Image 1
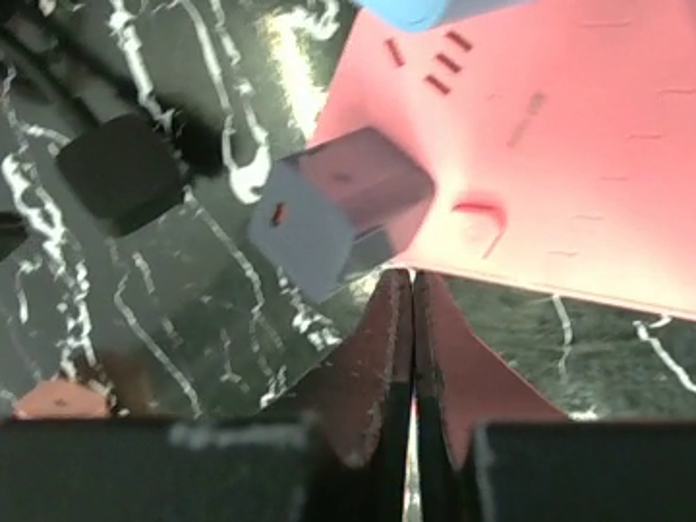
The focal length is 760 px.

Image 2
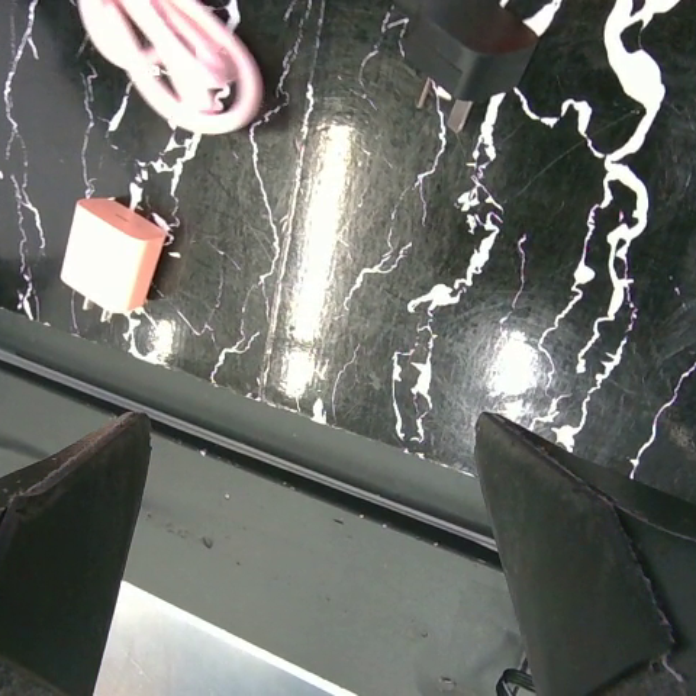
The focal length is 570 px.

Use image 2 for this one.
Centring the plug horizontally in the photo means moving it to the left.
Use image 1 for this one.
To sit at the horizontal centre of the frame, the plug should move right.
